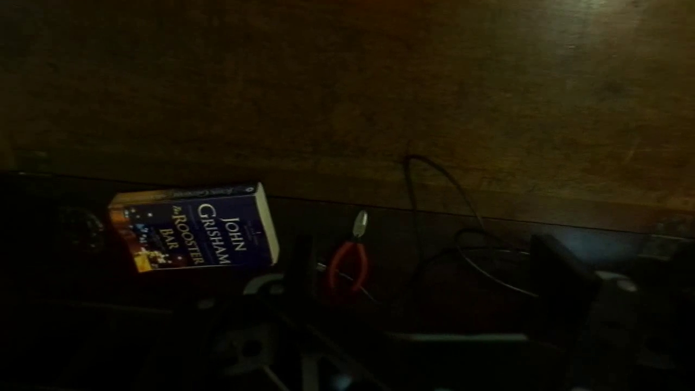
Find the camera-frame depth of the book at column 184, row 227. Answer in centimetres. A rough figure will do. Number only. 50
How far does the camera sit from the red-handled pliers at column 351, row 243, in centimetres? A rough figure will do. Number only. 53
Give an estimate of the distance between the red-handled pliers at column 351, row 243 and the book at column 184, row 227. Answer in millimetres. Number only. 211
